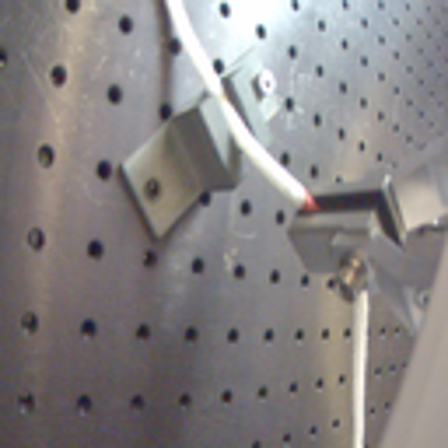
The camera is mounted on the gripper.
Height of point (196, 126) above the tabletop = 2.1 centimetres
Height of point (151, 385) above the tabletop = 0.0 centimetres
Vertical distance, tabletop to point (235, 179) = 2.8 centimetres
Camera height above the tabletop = 15.0 centimetres
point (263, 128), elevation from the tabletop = 2.9 centimetres
